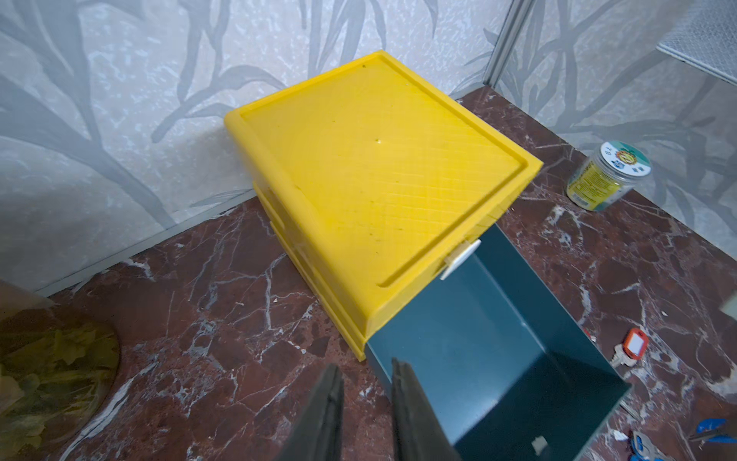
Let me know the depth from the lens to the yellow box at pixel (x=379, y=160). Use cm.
20.8 centimeters from the camera.
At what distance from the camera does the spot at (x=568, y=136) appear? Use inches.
24.9 inches or so.
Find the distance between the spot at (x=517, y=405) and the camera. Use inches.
Roughly 10.5 inches from the viewpoint.
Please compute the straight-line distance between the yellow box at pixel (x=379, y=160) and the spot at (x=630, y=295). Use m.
0.469 meters
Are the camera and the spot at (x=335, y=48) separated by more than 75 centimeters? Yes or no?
No
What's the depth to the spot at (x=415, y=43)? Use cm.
Somewhere near 49.9 centimeters.
